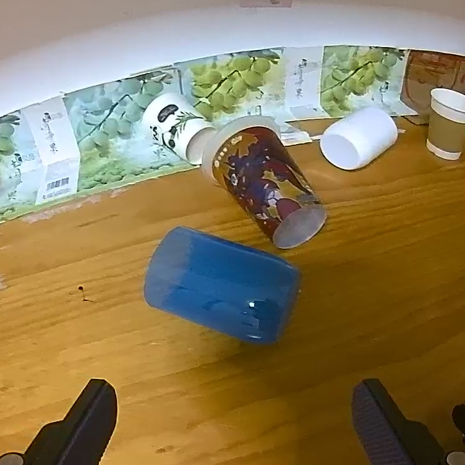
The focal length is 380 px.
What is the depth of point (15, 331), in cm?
30.8
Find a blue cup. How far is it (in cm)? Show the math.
Pixel: (234, 289)
Edges: (207, 326), (234, 243)
Apparent size = √((234 - 207)² + (326 - 243)²) = 87 px
Real size ≈ 6.3 cm
Distance = focal length × real size / apparent size = 380 × 6.3 / 87 = 27.5 cm
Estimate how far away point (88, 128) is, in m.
0.466
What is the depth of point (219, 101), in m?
0.492
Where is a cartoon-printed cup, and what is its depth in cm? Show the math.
Pixel: (245, 157)
Edges: (236, 200), (296, 165)
Apparent size = √((296 - 236)² + (200 - 165)²) = 69 px
Real size ≈ 6.3 cm
Distance = focal length × real size / apparent size = 380 × 6.3 / 69 = 34.7 cm
